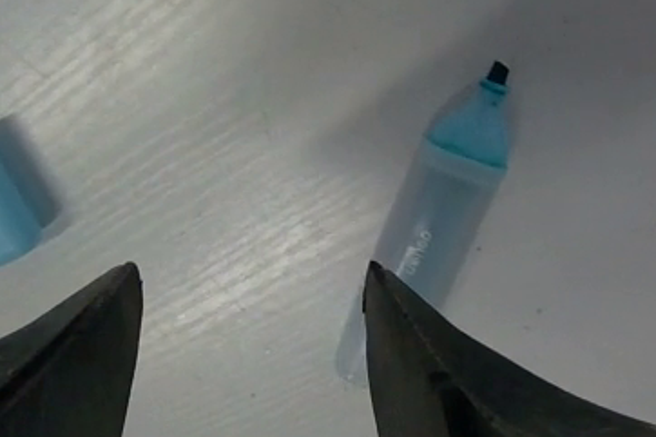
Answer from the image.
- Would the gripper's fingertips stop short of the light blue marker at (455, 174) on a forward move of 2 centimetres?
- Yes.
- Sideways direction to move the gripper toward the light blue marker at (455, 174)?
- Right.
